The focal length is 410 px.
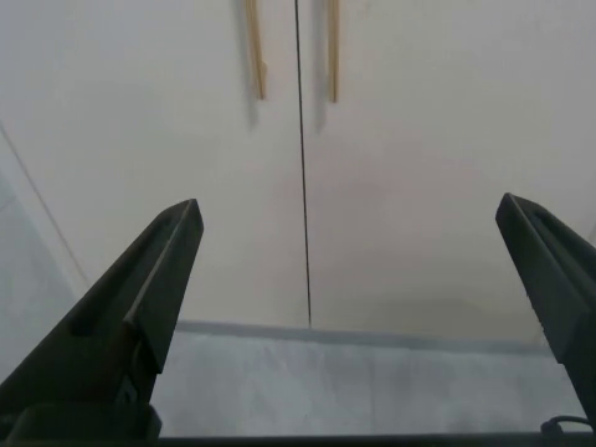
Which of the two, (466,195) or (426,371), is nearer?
(466,195)

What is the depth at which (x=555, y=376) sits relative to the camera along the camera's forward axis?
2.585ft

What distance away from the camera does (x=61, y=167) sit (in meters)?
0.579

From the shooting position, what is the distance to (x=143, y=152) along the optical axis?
21.64 inches

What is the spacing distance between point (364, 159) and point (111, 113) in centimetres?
32.6

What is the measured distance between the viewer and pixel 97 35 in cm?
45.4

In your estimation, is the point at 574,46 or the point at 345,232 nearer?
the point at 574,46

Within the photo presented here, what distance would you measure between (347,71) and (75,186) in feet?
1.400

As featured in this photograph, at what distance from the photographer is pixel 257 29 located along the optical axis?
421 millimetres

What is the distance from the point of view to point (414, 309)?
0.716 meters

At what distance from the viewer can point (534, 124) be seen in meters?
0.460

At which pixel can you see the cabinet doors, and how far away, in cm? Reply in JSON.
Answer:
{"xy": [422, 185], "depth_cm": 53.6}

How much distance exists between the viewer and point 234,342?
90.1cm

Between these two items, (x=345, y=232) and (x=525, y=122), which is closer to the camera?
(x=525, y=122)

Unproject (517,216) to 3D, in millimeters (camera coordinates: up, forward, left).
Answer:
(2, 113, -64)

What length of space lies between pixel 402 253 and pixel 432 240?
52 mm

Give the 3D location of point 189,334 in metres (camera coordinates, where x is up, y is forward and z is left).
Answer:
(-0.252, 0.918, 0.243)

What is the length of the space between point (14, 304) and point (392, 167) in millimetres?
604
